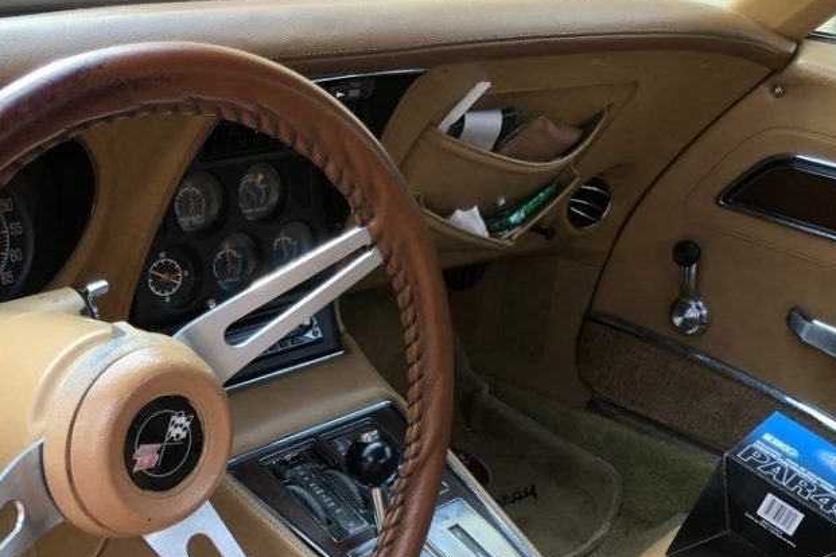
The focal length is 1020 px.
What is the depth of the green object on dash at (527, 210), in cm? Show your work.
Edges: (488, 230), (560, 189)
Physical size ≈ 14.3 cm
Size in pixels = √((560 − 488)² + (230 − 189)²) = 83 px
Depth = focal length × physical size / size in pixels = 1020 × 14.3 / 83 = 175.7 cm
